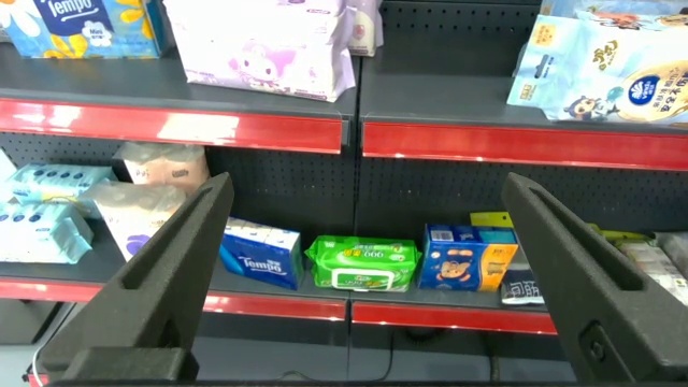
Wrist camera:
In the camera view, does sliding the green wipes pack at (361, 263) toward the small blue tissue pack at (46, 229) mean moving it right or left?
Left
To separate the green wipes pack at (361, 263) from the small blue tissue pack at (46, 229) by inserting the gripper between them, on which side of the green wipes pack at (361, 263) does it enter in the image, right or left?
Left
